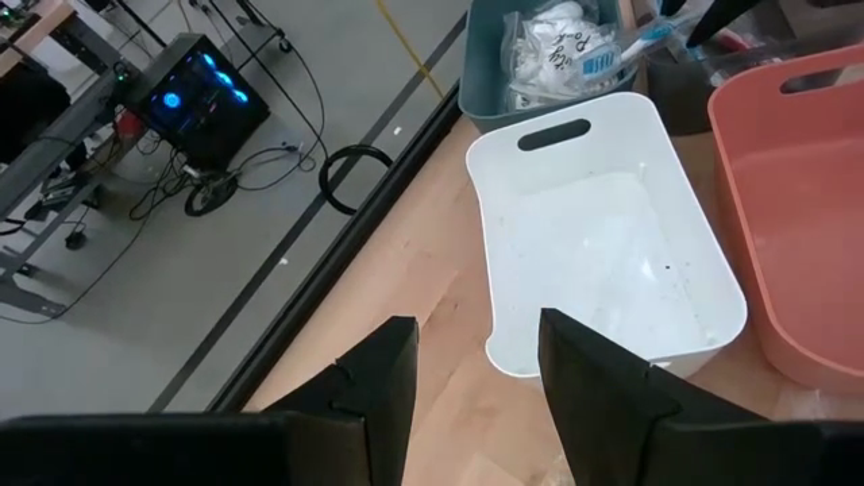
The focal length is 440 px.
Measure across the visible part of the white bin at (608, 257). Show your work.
Actual span ≈ 14.2 cm
Edges: (484, 251), (710, 228)
Apparent span = √((710 - 484)² + (251 - 228)²) = 227 px
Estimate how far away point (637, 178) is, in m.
0.356
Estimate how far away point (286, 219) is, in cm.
184.1
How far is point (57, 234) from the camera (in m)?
2.576
